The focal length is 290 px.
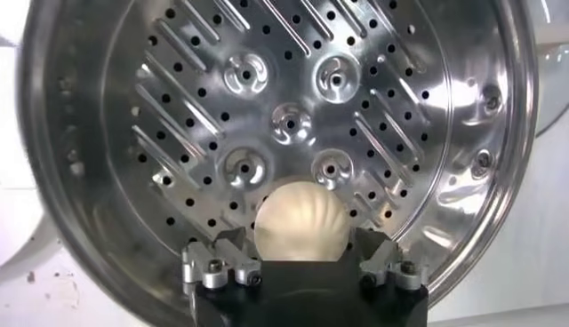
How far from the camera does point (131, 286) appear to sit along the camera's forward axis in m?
0.166

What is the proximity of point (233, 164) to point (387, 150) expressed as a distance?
13.0 centimetres

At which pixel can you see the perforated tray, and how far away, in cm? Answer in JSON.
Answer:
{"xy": [293, 115], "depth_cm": 23.0}

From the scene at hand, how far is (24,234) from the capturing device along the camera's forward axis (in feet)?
1.080

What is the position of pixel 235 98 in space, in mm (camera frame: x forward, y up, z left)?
(222, 51, 40)

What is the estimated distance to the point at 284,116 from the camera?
23.0cm

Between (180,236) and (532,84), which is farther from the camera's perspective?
(180,236)

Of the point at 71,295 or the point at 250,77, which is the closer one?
the point at 250,77

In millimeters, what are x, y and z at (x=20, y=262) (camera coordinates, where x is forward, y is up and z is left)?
(359, -121, 332)

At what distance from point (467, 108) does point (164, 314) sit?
26.1cm

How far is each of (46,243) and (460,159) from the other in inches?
18.56

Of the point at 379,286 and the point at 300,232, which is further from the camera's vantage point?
the point at 300,232

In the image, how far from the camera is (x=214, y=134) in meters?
0.225

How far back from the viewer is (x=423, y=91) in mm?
246

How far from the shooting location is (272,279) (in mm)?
149

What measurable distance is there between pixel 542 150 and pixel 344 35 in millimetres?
416

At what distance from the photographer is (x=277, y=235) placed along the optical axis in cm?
23.7

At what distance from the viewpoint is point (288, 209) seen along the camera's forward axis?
23.9cm
